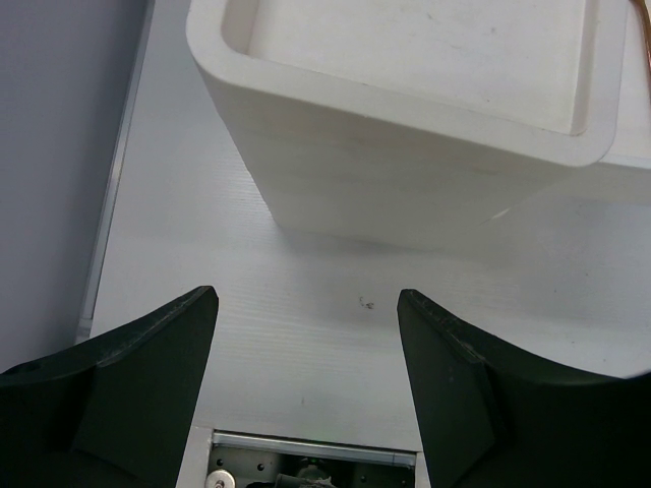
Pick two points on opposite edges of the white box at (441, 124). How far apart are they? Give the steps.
True size ≈ 18.0 cm
Endpoints: (226, 124), (615, 124)
Size in the image = 615 − 226 = 389 px
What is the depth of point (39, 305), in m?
0.37
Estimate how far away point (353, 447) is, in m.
0.39
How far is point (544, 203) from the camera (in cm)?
42.4
